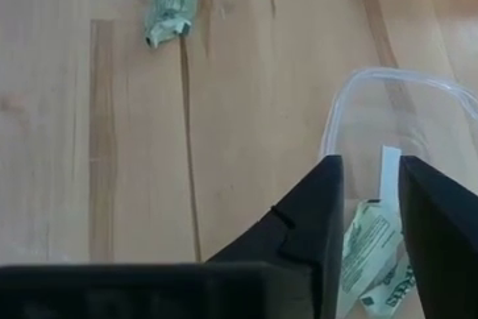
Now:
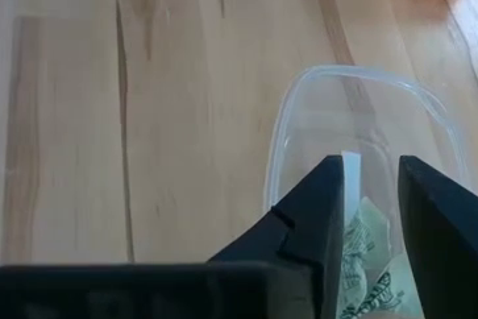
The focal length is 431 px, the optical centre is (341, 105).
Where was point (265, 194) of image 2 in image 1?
hidden
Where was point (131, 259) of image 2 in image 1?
[195, 239]
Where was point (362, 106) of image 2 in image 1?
[403, 102]
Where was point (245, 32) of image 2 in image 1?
[294, 31]
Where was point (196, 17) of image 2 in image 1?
[250, 17]
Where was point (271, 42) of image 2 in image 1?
[319, 41]
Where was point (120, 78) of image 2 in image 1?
[183, 75]
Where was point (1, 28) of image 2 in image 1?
[80, 29]
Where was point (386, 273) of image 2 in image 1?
hidden
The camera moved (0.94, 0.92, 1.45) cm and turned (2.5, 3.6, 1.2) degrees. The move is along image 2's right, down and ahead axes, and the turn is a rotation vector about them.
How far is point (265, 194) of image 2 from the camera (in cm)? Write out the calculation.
Match in image 1: hidden, so can't triangulate
Depth ≈ 21.2 cm
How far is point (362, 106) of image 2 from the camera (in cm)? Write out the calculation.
Match in image 1: (403, 102)
Lens distortion: small
Corrected for the turn = (403, 102) rotated by (-2.5, -3.6, -1.2) degrees = (376, 120)
Parallax in x = 376 - 362 = 14 px
Pixels from centre = 376 - 341 = 35 px
Depth = (focal length × move right - pixels from centre × move ahead) / parallax = (431 × 0.94 - 35 × 1.45) / 14 = (405.14 - 50.75) / 14 = 354.39 / 14 = 25.3 cm
